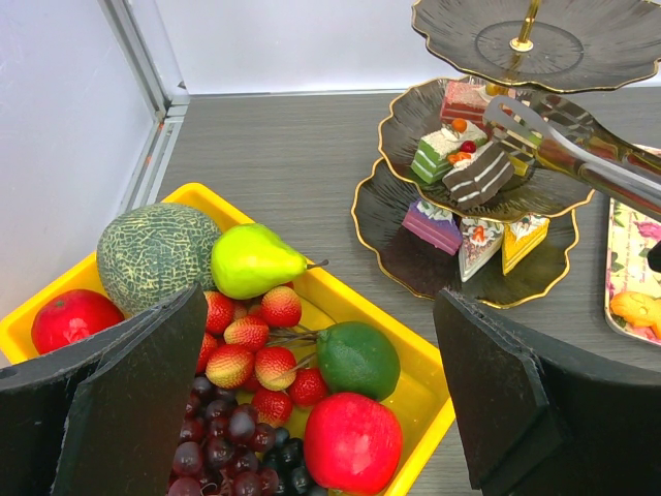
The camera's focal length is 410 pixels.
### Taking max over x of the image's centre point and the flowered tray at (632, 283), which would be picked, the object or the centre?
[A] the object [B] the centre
[A] the object

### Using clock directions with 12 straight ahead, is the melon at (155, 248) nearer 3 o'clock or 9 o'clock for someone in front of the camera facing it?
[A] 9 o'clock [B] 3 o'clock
[B] 3 o'clock

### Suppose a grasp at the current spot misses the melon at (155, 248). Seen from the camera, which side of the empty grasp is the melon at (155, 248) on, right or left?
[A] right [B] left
[B] left

